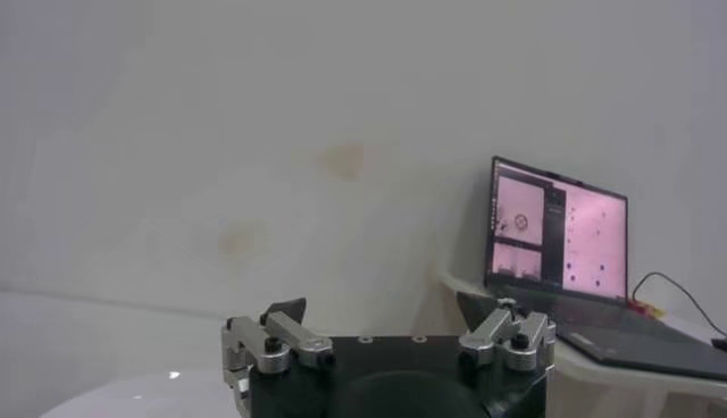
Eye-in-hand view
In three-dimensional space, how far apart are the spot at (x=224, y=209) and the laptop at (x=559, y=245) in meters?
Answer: 0.641
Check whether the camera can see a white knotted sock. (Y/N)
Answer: N
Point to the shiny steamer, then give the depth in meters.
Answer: no shiny steamer visible
